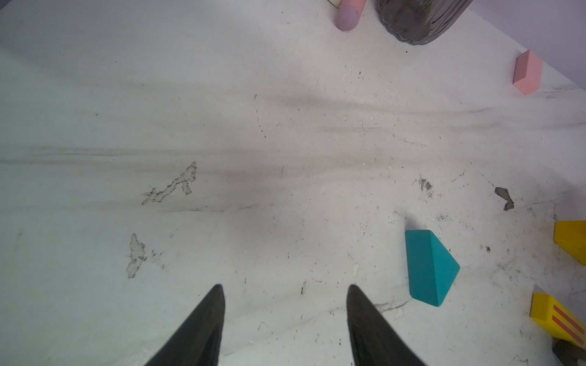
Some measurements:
[INFO] camera range to point (280,189): 18.7 cm
[INFO] point (202,336) or point (417,103) in front: point (202,336)
[INFO] point (290,322) observed depth: 16.5 cm
[INFO] depth of point (45,98): 15.7 cm
[INFO] point (65,64) camera distance: 16.6 cm
[INFO] point-to-point distance point (417,103)–point (280,189): 20.4 cm
[INFO] distance camera to point (111,115): 16.6 cm
